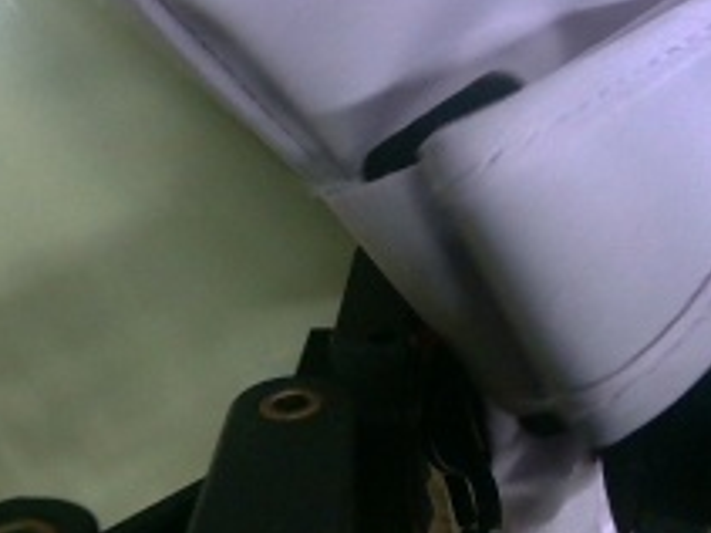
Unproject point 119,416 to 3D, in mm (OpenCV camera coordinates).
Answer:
(-38, 24, 123)

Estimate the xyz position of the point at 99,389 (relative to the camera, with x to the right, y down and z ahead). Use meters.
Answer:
(-0.041, 0.020, 0.122)

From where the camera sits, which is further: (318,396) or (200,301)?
(200,301)

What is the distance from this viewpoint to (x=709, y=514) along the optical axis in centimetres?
7.4

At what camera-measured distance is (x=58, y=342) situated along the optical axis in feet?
0.40

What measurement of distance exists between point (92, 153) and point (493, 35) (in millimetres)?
71

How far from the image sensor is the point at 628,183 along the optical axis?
0.07 meters

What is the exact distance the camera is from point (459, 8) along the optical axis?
0.08m

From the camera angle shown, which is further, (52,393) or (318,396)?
(52,393)

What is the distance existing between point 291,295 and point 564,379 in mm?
66

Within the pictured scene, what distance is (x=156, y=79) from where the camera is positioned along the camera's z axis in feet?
0.40

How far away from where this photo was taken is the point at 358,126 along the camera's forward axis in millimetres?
80

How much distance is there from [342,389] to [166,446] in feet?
0.20

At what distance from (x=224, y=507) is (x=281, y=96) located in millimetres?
44

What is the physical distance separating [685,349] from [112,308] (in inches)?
3.49

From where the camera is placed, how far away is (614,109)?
0.07 metres

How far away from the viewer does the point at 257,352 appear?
0.13 metres

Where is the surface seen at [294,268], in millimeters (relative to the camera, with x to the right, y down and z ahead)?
(-10, 0, 130)

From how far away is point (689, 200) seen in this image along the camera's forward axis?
69 millimetres
